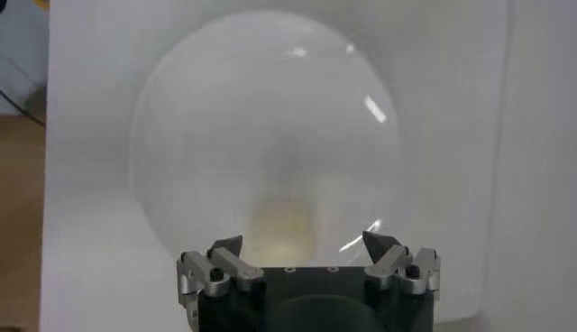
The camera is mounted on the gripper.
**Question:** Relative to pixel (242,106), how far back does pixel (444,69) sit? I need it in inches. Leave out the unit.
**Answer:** 3.5

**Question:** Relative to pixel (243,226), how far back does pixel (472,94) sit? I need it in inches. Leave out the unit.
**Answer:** 3.9

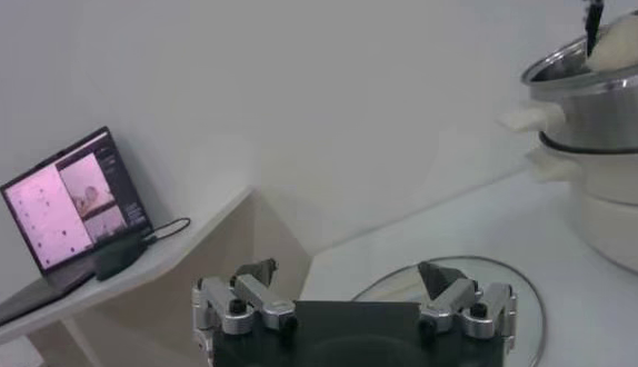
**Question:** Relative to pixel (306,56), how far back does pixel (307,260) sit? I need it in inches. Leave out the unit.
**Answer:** 5.4

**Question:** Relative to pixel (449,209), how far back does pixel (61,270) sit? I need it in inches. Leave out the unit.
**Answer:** 7.4

